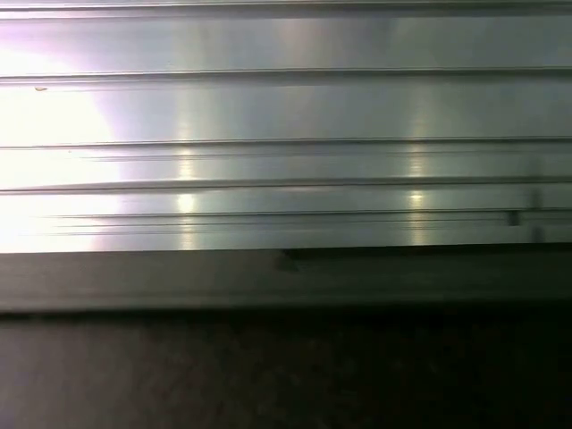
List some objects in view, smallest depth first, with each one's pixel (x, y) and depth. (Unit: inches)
1. silver metal panel: [180, 43], 7.8 in
2. silver metal panel: [404, 107], 8.1 in
3. silver metal panel: [140, 167], 8.4 in

